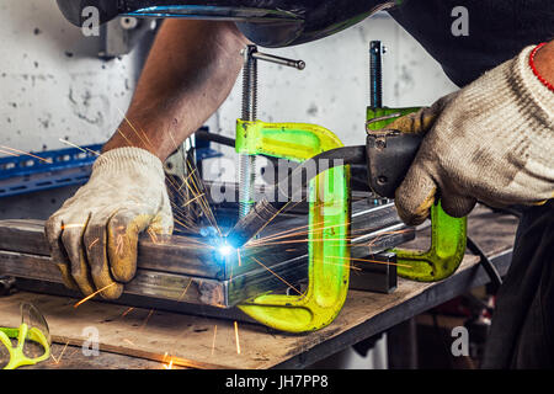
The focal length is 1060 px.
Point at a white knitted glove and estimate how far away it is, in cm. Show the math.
Location: (110, 222)
Endpoints: (72, 287), (149, 153)
Size in pixels = √((149 - 72)² + (287 - 153)²) = 155 px
Physical size ≈ 17.0 cm
Distance from the camera = focal length · physical size / size in pixels = 1060 · 17.0 / 155 = 116.3 cm
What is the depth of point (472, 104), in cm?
103.5
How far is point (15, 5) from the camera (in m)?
1.51
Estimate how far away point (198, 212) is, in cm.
137.4
